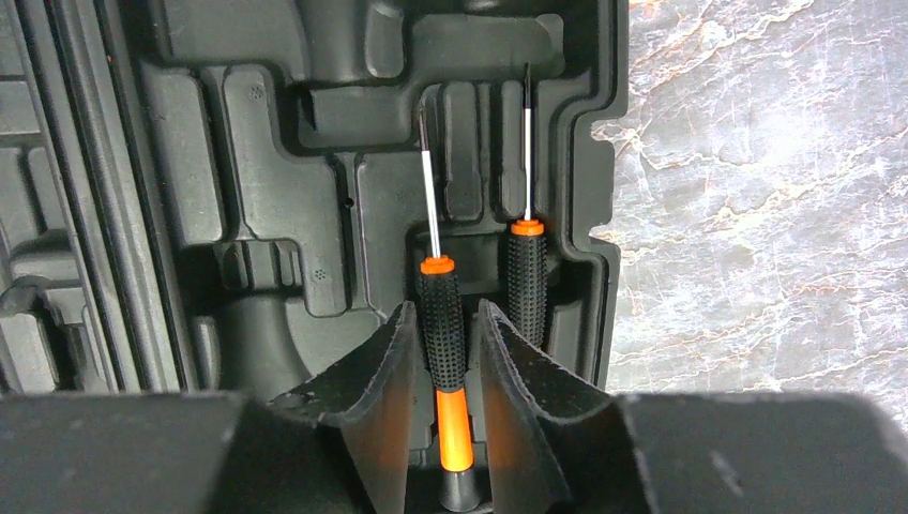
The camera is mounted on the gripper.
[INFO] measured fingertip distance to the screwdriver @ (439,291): 0.7 centimetres
